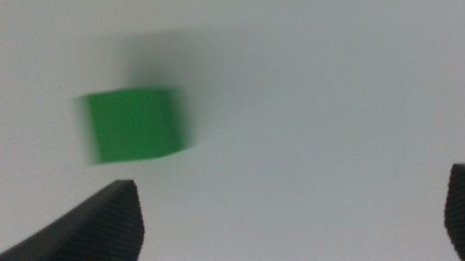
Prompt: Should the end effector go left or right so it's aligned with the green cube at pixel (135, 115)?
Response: Left.

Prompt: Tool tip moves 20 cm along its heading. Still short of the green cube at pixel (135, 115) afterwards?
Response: No.

